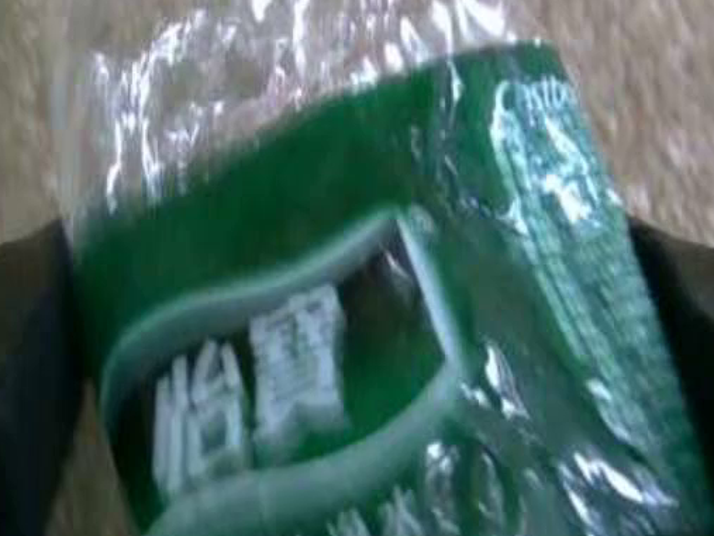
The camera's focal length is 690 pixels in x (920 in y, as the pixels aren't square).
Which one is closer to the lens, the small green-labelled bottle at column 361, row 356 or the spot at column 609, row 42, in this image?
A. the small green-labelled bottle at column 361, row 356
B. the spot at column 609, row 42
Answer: A.
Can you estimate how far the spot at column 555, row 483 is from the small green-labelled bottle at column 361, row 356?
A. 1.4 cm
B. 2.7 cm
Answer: B.
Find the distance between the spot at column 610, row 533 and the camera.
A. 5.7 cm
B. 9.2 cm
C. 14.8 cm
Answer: B.
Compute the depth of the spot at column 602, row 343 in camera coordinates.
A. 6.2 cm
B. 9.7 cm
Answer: B.
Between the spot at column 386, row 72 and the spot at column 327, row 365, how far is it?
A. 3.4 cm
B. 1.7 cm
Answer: A.
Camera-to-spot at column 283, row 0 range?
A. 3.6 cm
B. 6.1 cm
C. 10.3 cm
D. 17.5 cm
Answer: C.
